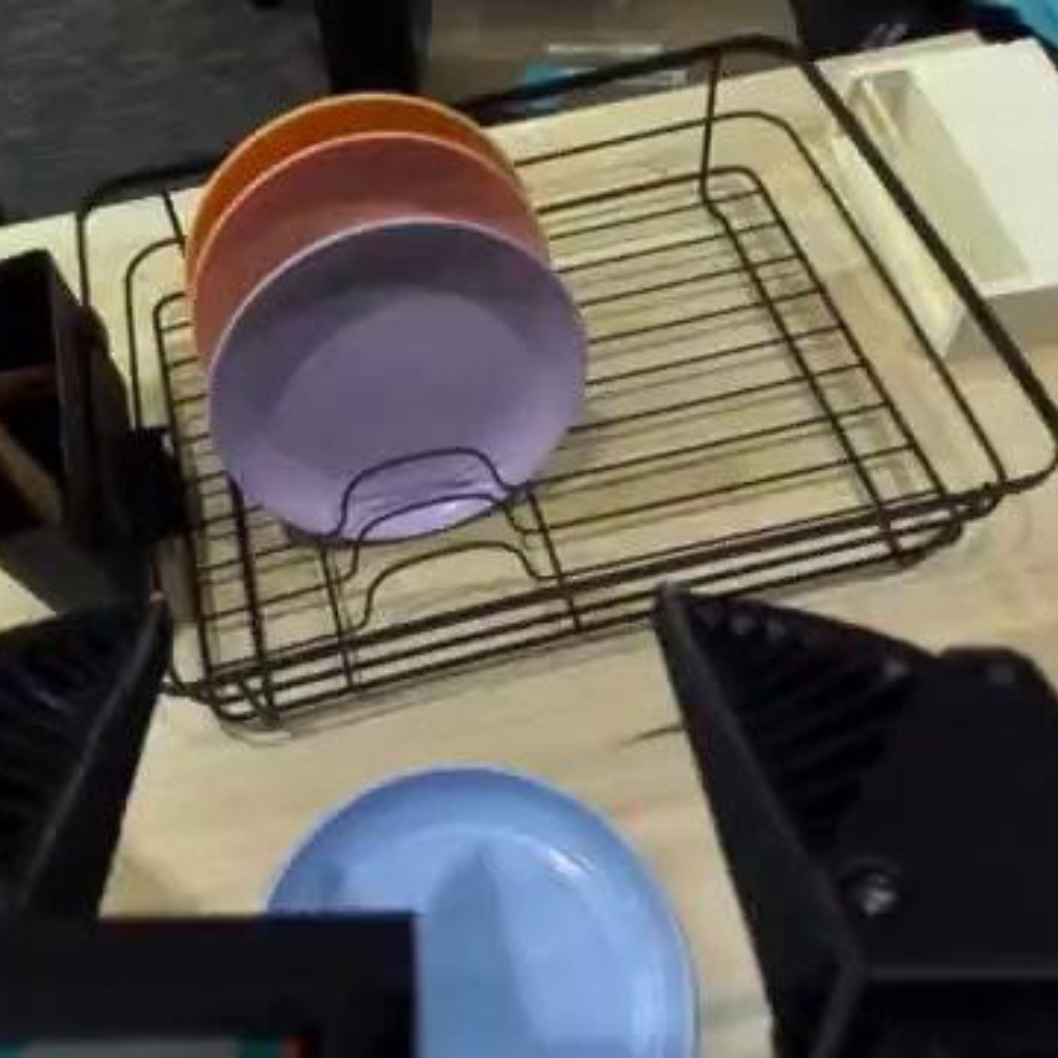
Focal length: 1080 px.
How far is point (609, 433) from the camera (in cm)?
57.6
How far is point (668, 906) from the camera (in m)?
0.43
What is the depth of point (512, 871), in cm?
46.2
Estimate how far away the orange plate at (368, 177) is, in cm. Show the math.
Physical size: about 14.7 cm
Opposite edges: (194, 274), (506, 179)
Size in the image = sqrt((506 - 194)^2 + (274 - 179)^2) = 326 px
Depth = focal length * physical size / size in the image = 1080 * 14.7 / 326 = 48.7 cm
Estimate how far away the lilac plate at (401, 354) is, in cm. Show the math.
Physical size: about 17.4 cm
Opposite edges: (210, 380), (583, 380)
Size in the image = 583 - 210 = 373 px
Depth = focal length * physical size / size in the image = 1080 * 17.4 / 373 = 50.4 cm
